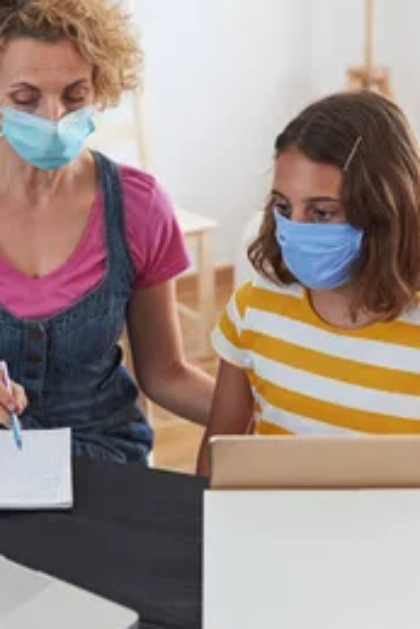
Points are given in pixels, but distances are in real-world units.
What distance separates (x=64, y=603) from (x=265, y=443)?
0.80ft

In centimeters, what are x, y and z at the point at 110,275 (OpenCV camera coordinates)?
(-13, -5, 165)

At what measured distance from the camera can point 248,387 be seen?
153 cm

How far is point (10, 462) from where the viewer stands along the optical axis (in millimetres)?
1344

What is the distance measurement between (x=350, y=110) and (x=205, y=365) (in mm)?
2239

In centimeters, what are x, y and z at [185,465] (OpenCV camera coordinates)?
(-6, 36, 297)

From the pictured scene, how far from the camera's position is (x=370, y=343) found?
1.41 m

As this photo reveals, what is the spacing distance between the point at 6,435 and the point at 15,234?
1.11 ft

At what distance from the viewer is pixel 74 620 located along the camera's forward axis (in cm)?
105

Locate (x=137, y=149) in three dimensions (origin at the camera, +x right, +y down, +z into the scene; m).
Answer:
(-0.23, -0.51, 3.84)

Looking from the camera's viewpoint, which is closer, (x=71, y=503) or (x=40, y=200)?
(x=71, y=503)

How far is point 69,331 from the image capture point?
1616mm

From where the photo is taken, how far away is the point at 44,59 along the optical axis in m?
1.56

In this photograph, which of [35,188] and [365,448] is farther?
[35,188]

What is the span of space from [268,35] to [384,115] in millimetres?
2860

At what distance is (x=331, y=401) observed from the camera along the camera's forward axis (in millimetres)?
1440

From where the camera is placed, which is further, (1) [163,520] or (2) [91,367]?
(2) [91,367]

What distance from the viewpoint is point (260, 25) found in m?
4.09

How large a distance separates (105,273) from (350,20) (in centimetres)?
286

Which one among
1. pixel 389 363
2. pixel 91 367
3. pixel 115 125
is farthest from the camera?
pixel 115 125

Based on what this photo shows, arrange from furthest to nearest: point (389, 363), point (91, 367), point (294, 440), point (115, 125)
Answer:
point (115, 125), point (91, 367), point (389, 363), point (294, 440)

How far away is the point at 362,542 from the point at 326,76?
132 inches

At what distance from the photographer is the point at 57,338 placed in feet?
5.29
